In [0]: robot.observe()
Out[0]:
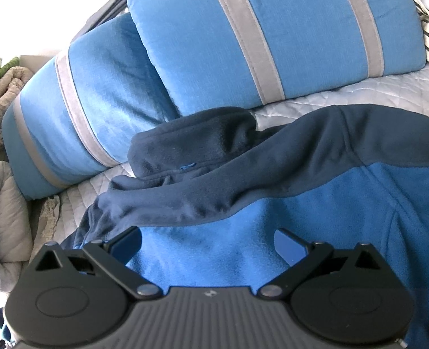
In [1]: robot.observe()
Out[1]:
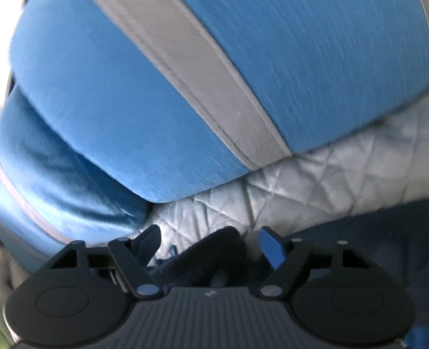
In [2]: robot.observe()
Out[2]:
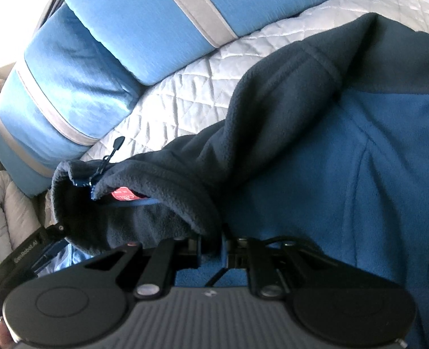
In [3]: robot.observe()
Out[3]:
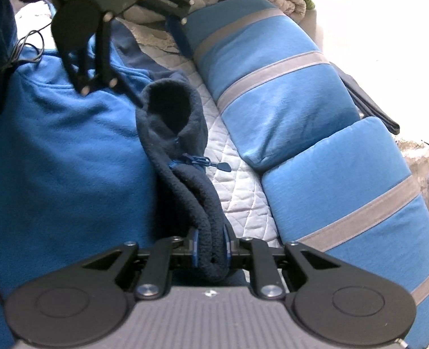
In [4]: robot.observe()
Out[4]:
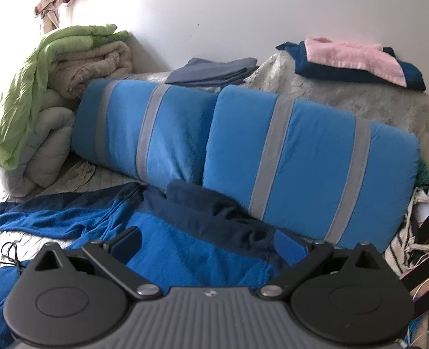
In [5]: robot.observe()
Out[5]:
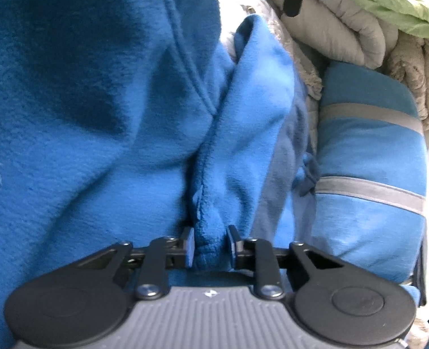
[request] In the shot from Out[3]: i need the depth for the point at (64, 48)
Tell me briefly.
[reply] The point at (64, 48) is at a depth of 10.7 centimetres.
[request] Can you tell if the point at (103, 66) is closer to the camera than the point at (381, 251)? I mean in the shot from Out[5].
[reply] Yes
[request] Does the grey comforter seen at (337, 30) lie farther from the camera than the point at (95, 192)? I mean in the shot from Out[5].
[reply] Yes
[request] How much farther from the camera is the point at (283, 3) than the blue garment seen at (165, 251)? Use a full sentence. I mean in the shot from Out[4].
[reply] The point at (283, 3) is farther from the camera than the blue garment seen at (165, 251) by 10.5 centimetres.
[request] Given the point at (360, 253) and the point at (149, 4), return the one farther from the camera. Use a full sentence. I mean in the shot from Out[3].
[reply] Between the point at (360, 253) and the point at (149, 4), the object deeper in the scene is the point at (360, 253).
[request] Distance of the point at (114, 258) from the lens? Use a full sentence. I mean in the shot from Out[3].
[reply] From the look of it, the point at (114, 258) is 7.5 centimetres from the camera.
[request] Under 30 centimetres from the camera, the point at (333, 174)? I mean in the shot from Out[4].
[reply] No
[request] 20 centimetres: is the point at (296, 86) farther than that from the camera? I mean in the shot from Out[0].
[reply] Yes
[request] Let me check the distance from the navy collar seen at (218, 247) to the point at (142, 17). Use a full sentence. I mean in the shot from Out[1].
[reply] The direct distance between the navy collar seen at (218, 247) and the point at (142, 17) works out to 17.4 centimetres.
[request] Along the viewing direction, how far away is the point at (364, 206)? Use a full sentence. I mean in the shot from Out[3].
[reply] Relative to the camera, the point at (364, 206) sits at a depth of 30.6 centimetres.
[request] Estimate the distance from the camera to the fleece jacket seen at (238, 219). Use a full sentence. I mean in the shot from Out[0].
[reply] Seen from the camera, the fleece jacket seen at (238, 219) lies at a depth of 21.8 centimetres.
